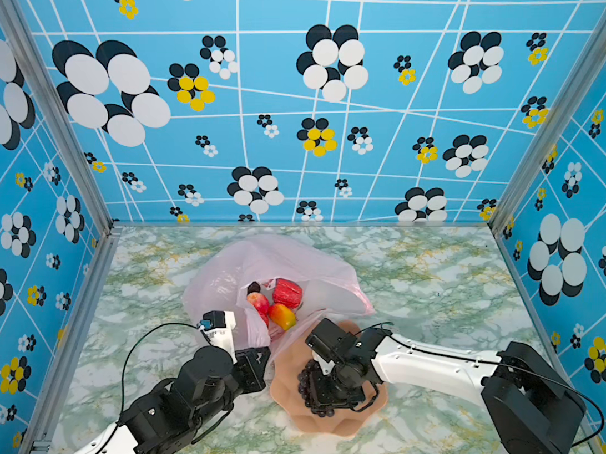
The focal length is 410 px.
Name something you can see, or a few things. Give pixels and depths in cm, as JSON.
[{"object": "pink red apple", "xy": [257, 300], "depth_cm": 99.6}]
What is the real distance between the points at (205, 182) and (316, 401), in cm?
68.8
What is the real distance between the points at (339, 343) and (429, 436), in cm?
33.0
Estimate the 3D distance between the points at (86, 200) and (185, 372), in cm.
82.4
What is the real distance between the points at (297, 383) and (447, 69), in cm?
77.6
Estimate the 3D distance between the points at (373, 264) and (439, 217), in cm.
29.2
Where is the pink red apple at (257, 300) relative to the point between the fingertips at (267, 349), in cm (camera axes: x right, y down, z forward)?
-3.0, -6.9, 23.8
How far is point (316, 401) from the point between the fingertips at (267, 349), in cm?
13.4
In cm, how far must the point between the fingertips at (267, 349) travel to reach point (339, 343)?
13.6
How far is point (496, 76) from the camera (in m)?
0.925
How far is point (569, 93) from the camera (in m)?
0.920
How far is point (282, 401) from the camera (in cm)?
87.1
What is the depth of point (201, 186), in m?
1.174
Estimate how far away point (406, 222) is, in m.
1.276
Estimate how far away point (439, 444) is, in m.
0.837
